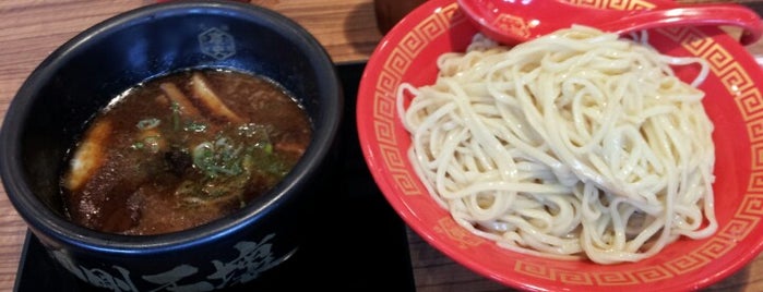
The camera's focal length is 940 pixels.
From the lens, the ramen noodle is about 44.9 centimetres away.
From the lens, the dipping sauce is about 46.3 centimetres away.
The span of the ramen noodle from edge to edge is 15.7 centimetres.
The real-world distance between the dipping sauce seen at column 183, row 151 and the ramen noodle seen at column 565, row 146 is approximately 18.6 centimetres.
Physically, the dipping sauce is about 12.6 centimetres in length.
